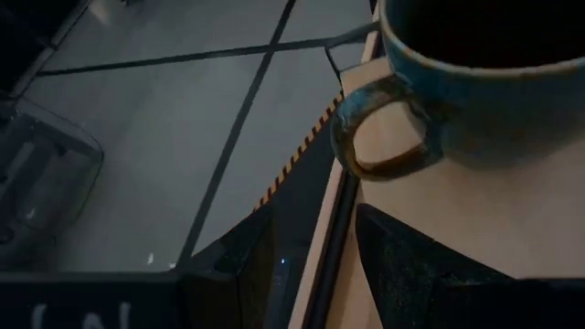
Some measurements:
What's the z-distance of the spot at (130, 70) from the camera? 2.63 metres
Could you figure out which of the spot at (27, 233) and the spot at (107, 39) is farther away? the spot at (107, 39)
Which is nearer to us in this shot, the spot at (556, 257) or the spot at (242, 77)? the spot at (556, 257)
